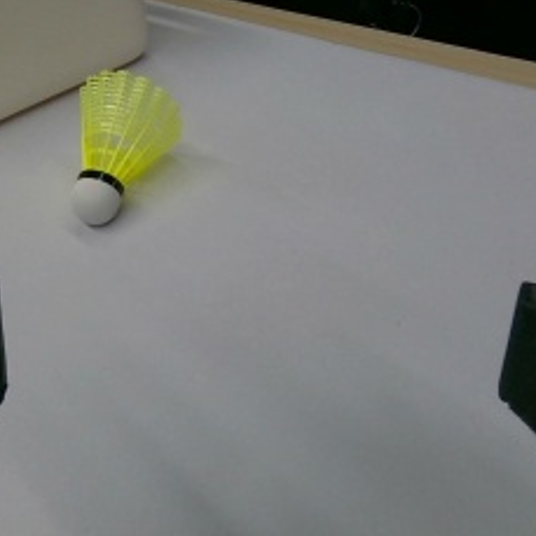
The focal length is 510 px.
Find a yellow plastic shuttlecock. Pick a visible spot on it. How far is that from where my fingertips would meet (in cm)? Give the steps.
Where the fingertips would meet: pixel (240, 294), depth ≈ 11.2 cm
Yellow plastic shuttlecock: pixel (129, 111), depth ≈ 27.9 cm
Ahead = object depth − fingertip depth = 27.9 − 11.2 = 16.7 cm
Right of the fingertips ≈ -4.7 cm
Down from the fingertips ≈ -8.8 cm
Total distance = √(ahead² + right² + down²) = √(16.7² + (-4.7)² + (-8.8)²) = 19.5 cm
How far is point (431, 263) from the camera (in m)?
0.23
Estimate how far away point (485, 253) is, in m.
0.23
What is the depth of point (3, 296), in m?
0.24
